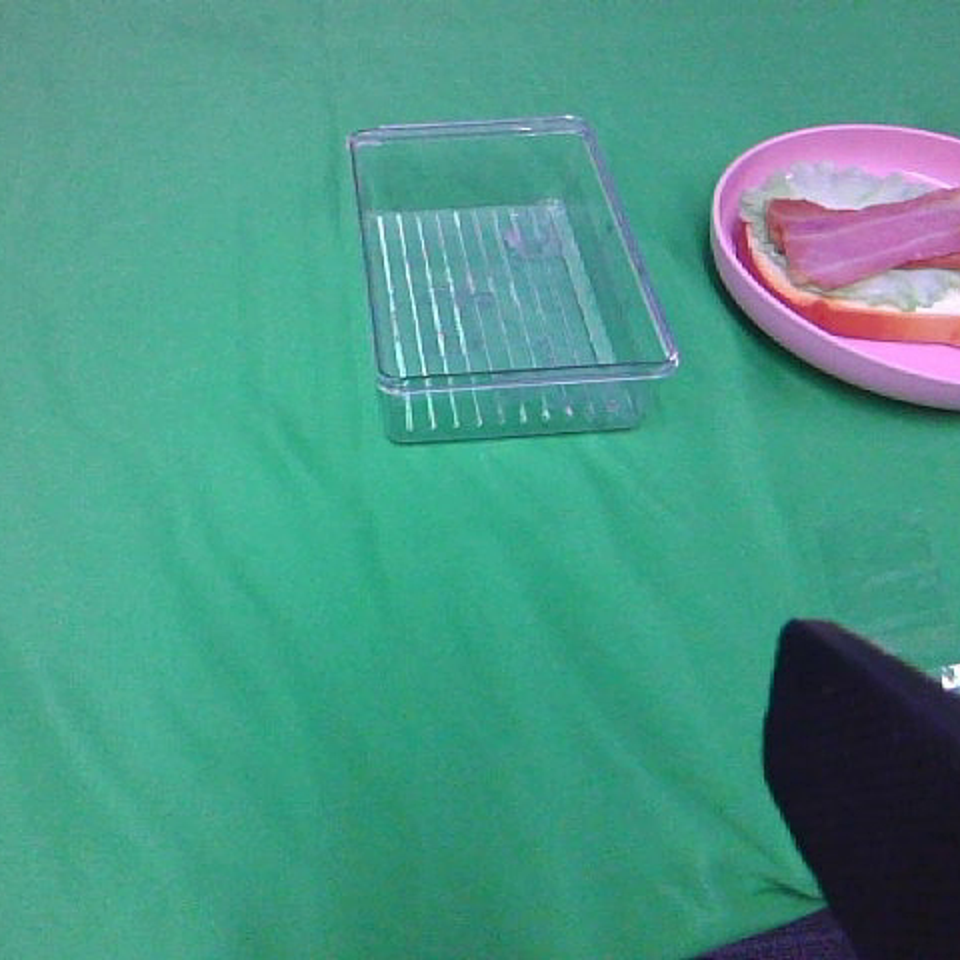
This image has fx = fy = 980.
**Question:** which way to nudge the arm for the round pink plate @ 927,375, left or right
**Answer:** Right.

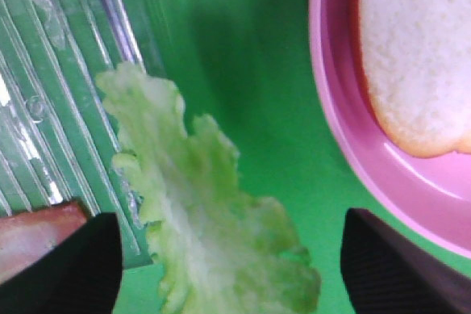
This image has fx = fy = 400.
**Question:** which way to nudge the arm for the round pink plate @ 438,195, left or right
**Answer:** Right.

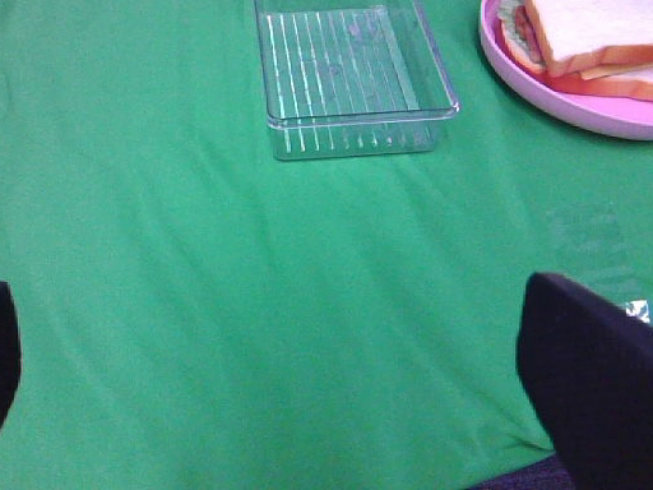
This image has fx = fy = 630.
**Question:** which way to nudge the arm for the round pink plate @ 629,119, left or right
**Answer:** Right.

